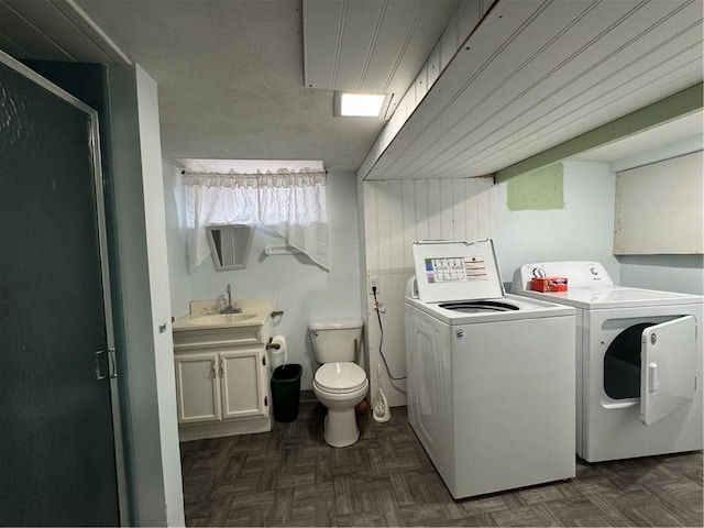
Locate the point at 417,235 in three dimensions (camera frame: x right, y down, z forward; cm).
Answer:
(55, -24, 236)

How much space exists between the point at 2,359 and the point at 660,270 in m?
3.77

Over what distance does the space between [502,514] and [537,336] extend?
897 millimetres

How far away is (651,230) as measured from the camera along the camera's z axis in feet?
7.40

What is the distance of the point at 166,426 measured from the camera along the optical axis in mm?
1199

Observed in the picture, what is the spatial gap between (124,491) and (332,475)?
1.02 m

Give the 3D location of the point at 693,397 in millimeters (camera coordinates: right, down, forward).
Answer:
(2032, 795, 1667)

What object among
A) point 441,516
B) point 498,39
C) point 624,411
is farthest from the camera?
point 624,411

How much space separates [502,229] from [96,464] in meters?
2.87

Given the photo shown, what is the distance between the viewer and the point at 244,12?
817 mm

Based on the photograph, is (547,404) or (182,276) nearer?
(547,404)

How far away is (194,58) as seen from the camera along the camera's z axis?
1018 millimetres

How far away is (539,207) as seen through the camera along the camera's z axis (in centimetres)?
247

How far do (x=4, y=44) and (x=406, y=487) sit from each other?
2548 millimetres

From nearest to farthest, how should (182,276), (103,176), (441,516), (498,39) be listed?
(498,39) < (103,176) < (441,516) < (182,276)

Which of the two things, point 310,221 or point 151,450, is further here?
point 310,221

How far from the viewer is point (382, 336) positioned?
7.75 ft

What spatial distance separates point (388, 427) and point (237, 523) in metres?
1.14

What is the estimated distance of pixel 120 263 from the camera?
1.11 meters

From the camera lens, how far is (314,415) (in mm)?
2326

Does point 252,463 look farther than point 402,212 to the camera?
No

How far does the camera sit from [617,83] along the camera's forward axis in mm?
994

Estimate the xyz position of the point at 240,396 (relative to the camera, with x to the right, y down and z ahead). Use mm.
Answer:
(-816, 968, 2047)
